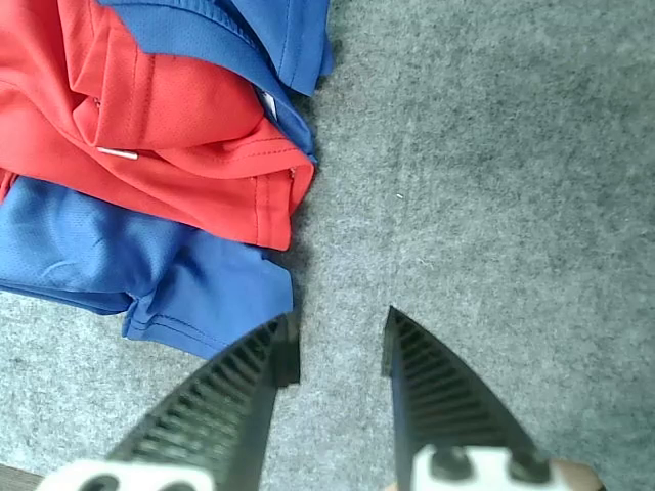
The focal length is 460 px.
> Tell me the distance from the viewpoint to the spot at pixel [513, 247]. Answer in a sentence.
The camera sees the spot at pixel [513, 247] at a depth of 23.6 centimeters.
> Distance from the spot at pixel [134, 129] to the spot at pixel [69, 168]? Answer in a sentence.
A string stretched from the spot at pixel [69, 168] to the spot at pixel [134, 129] would measure 3.9 centimeters.
> For this image, is the camera closer to the spot at pixel [549, 429] or not, when compared with the spot at pixel [134, 129]? (yes/no)
No
> Checking: how far is the spot at pixel [647, 122] from my camera right now? Answer in a sentence.
From the viewpoint of this photo, the spot at pixel [647, 122] is 21.7 centimeters away.
